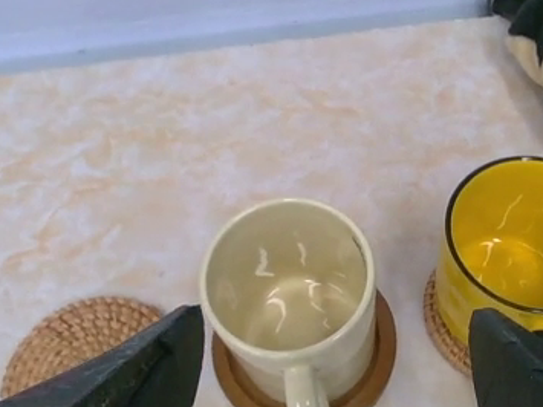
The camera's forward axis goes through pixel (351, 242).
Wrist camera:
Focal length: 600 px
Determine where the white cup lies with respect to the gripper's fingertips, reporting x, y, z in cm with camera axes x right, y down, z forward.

(-3.2, -0.4, 18.9)

